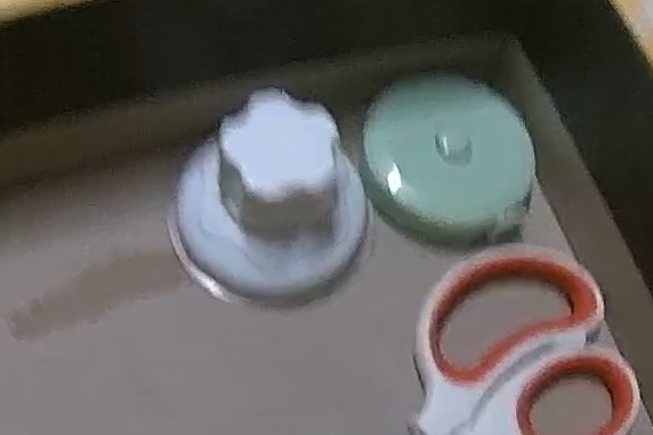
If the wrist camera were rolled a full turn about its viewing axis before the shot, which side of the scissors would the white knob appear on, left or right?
left

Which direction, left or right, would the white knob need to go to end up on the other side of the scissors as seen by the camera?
right

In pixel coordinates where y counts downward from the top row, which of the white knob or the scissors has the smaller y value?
the white knob

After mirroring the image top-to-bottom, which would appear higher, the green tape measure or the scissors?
the scissors

